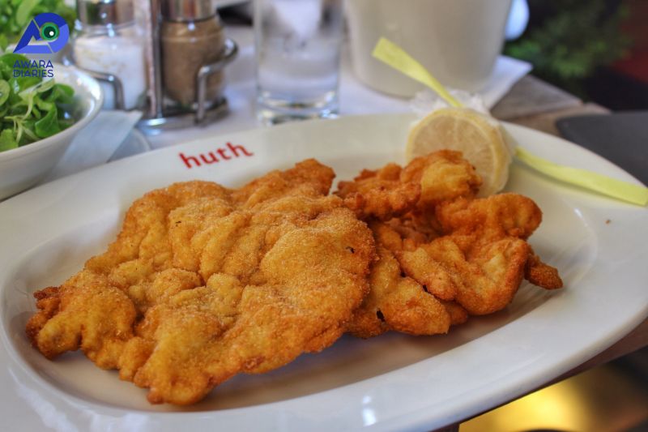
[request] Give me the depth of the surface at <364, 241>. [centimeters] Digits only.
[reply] 47.6
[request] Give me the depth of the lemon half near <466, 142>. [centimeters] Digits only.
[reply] 57.0
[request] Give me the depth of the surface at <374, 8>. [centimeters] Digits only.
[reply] 68.7
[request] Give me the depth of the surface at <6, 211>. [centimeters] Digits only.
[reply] 51.0
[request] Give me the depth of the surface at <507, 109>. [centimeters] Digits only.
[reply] 73.3
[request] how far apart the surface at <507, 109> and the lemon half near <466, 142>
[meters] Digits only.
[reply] 0.175
